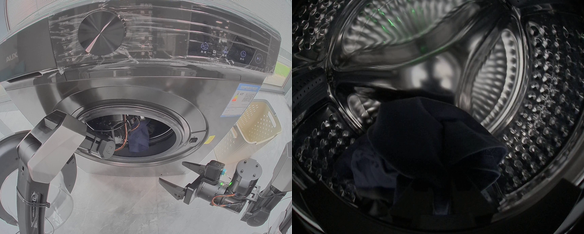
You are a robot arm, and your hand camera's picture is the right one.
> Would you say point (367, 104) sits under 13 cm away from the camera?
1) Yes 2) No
2
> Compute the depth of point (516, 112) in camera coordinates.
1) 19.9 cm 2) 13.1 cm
1
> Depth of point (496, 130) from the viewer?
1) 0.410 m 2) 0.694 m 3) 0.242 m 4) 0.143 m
3
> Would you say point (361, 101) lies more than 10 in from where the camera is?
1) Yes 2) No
2
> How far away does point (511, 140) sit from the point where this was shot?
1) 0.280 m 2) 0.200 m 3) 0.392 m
2
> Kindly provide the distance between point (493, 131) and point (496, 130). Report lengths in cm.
1.0 cm
